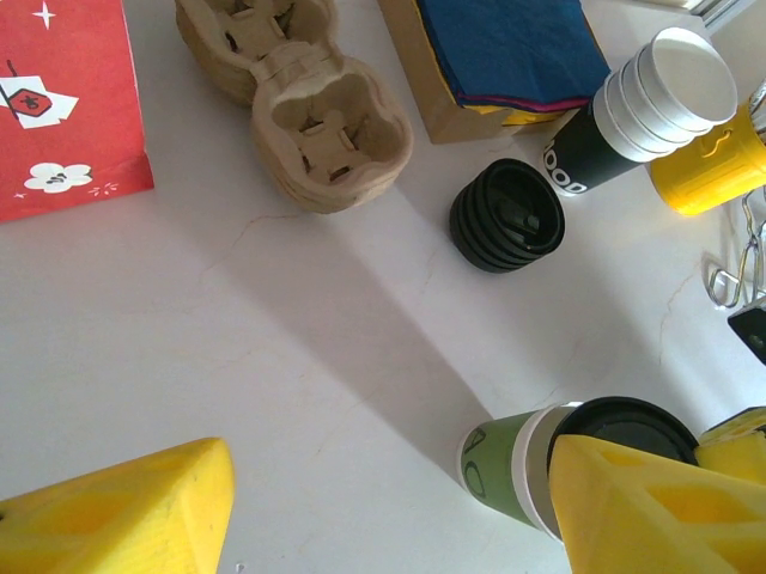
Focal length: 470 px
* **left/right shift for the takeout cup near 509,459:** right by 7.6cm
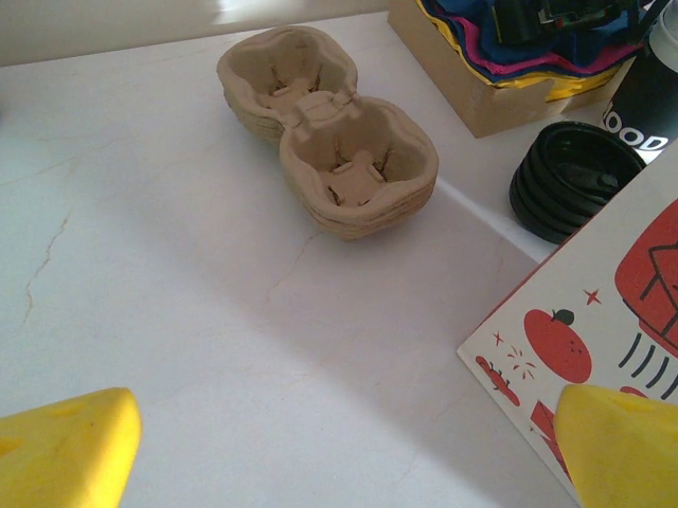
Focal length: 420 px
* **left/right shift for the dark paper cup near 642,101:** right by 25.4cm
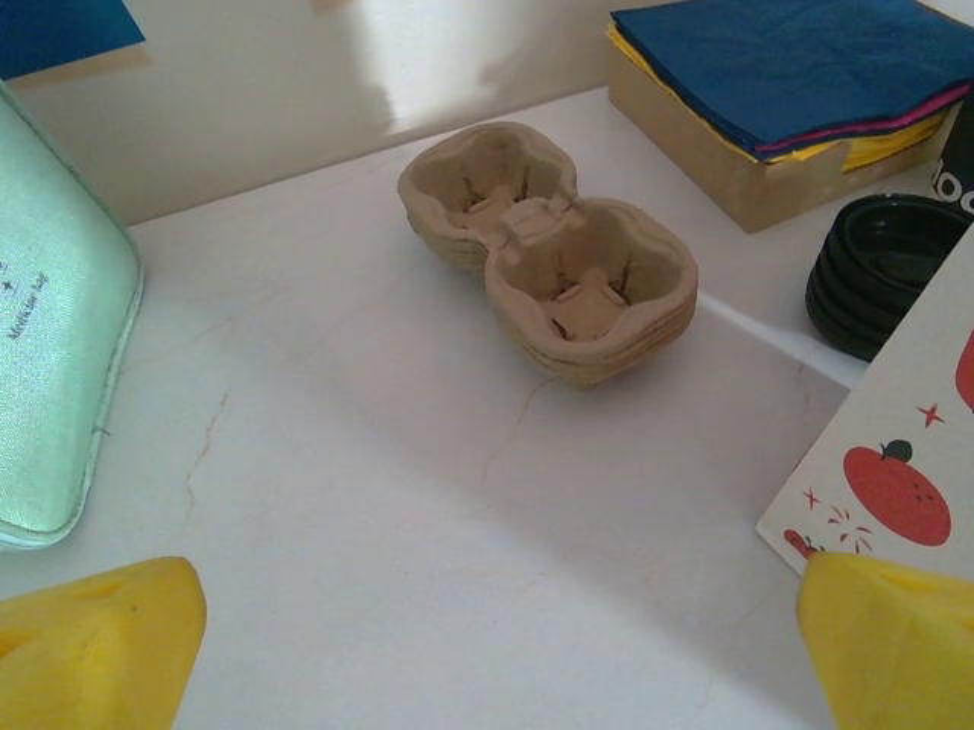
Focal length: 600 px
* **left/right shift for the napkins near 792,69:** right by 20.7cm
